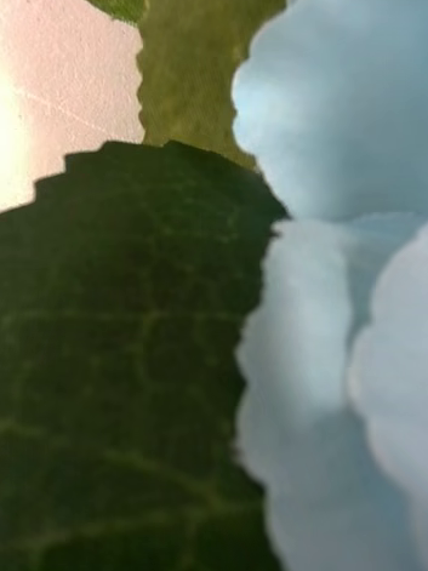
what depth is the surface at 4,81 at
(Unit: meters) Digits only.
0.09

Can you tell how far the surface at 57,63 is from the camera, in meters? Digits only.
0.09

Give an estimate of the distance between the surface at 57,63 and the surface at 11,175. (Unit: meters) Digits only.
0.02

Taking depth into account, what's the distance between the surface at 4,81 and the surface at 4,17, in meters? Digits only.
0.01

What's the z-distance of the surface at 4,17 from the camera, in meters? Digits only.
0.09

If I'm looking through this camera, how far away is the surface at 11,175, in meters? Digits only.
0.09

does the surface at 26,4 sit further than 0.04 meters away from the lens
yes

